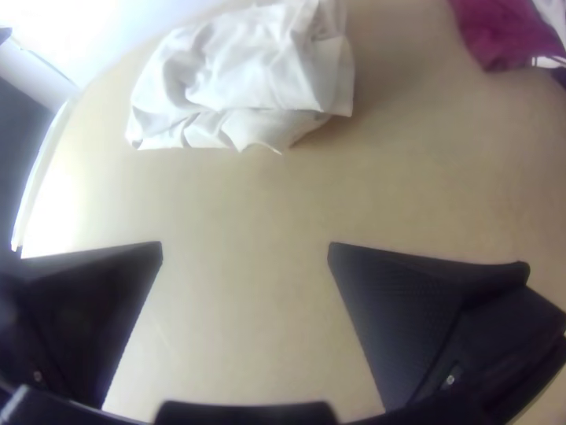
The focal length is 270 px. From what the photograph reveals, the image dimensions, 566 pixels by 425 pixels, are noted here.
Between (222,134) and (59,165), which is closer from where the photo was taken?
(222,134)

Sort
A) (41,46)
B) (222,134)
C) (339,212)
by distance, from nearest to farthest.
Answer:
(339,212) → (222,134) → (41,46)

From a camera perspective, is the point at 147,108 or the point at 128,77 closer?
the point at 147,108

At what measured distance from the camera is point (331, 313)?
0.18m

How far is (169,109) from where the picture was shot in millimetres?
255

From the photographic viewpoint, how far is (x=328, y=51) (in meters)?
0.19

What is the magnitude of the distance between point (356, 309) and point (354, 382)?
107 mm

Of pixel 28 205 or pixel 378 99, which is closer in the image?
pixel 378 99

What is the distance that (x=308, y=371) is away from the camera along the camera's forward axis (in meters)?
0.17

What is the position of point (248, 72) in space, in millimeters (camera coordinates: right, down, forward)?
(-24, -106, 183)

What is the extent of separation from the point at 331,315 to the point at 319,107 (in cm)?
14.4

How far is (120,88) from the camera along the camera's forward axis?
46.8 centimetres

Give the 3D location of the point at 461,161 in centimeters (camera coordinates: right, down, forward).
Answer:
(13.5, -3.2, 16.7)

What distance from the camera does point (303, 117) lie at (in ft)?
0.66

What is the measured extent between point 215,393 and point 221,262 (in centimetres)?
12.0

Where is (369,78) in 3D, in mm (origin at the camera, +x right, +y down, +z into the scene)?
(84, -120, 219)

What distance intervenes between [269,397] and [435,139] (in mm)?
232

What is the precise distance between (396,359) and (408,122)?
0.597 feet

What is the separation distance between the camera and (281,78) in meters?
0.17

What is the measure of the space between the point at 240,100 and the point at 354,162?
0.10 m

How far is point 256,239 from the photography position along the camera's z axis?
221 millimetres

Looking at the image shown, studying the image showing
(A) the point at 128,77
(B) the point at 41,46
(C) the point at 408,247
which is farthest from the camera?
(B) the point at 41,46

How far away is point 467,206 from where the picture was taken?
6.21 inches
